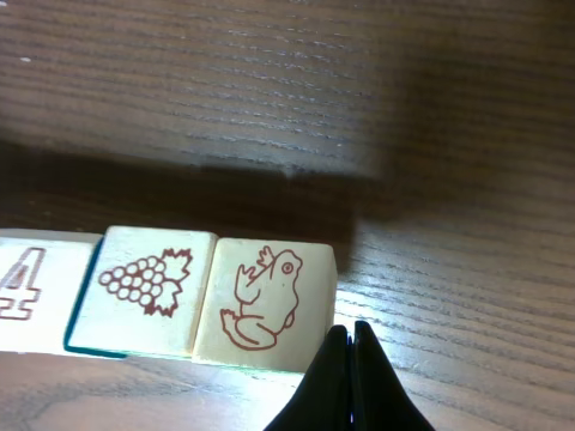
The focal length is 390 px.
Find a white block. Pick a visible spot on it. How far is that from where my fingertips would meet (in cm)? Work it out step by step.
Where the fingertips would meet: pixel (339, 356), depth ≈ 9.5 cm
White block: pixel (270, 295), depth ≈ 9.3 cm
Ahead = object depth - fingertip depth = 9.3 - 9.5 = -0.2 cm
Right of the fingertips ≈ -1.7 cm
Down from the fingertips ≈ -1.6 cm
Distance = sqrt(ahead^2 + right^2 + down^2) = sqrt((-0.2)^2 + (-1.7)^2 + (-1.6)^2) = 2.3 cm
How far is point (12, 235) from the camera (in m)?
0.104
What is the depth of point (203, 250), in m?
0.097
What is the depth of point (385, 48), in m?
0.111
